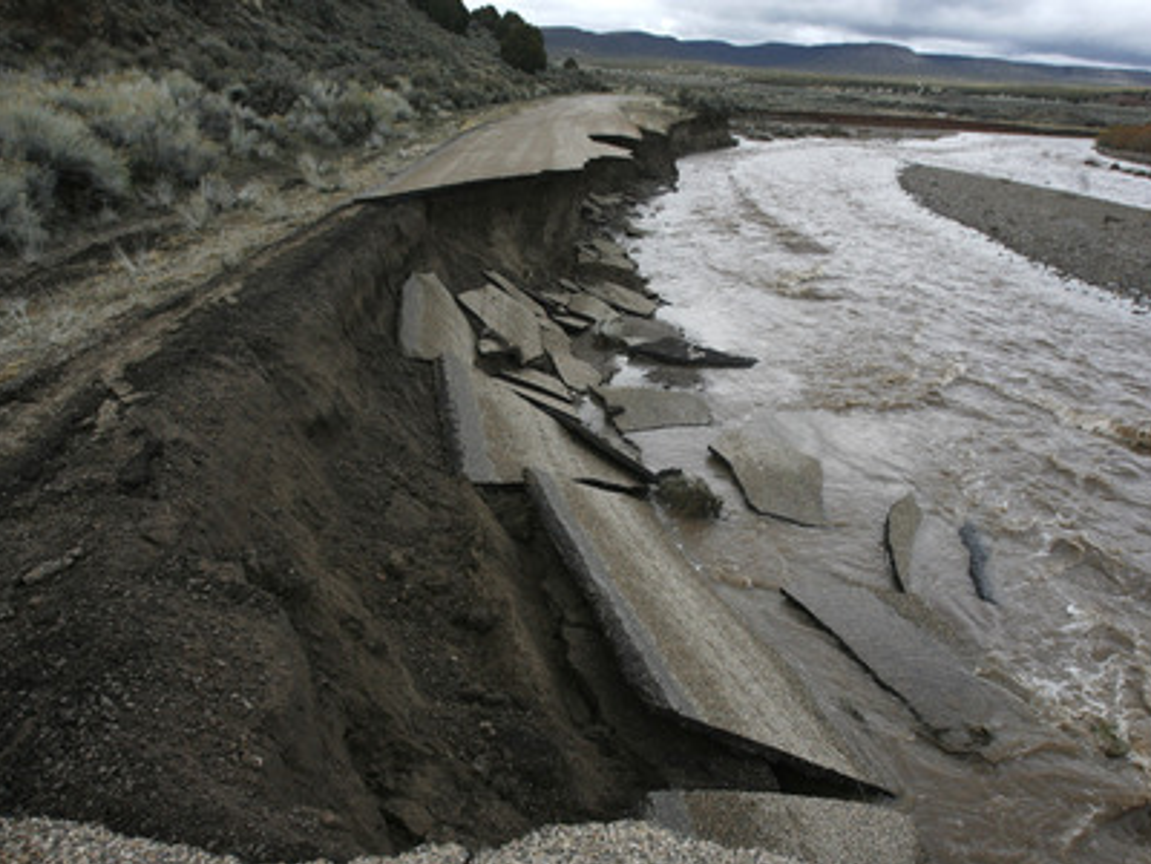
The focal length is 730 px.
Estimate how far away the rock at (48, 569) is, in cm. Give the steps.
Opposite edges: (19, 582), (86, 552)
Real span ≈ 30.5 cm
Span in pixels = √((86 − 19)² + (582 − 552)²) = 73 px
Depth = focal length × real span / span in pixels = 730 × 30.5 / 73 = 305.0 cm
